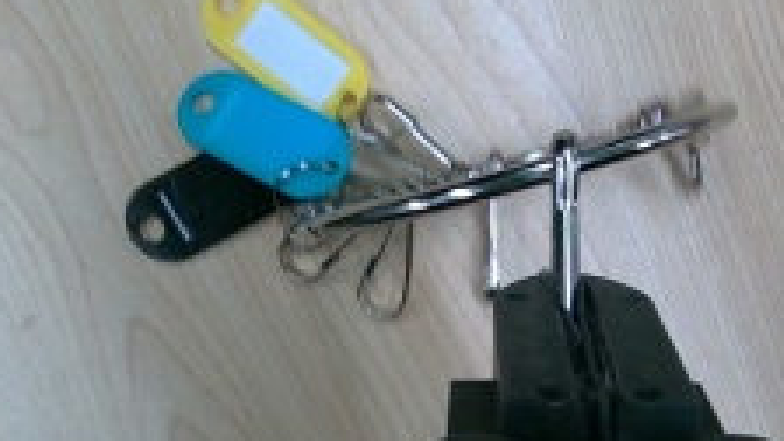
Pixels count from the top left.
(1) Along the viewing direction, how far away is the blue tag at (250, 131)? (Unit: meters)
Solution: 0.184 m
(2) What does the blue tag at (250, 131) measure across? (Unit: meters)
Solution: 0.020 m
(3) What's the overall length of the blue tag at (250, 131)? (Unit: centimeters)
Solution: 4.3 cm
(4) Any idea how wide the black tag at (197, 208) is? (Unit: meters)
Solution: 0.022 m
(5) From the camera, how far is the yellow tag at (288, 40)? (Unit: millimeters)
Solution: 188 mm
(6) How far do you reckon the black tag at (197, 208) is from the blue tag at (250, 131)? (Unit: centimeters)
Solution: 2.5 cm
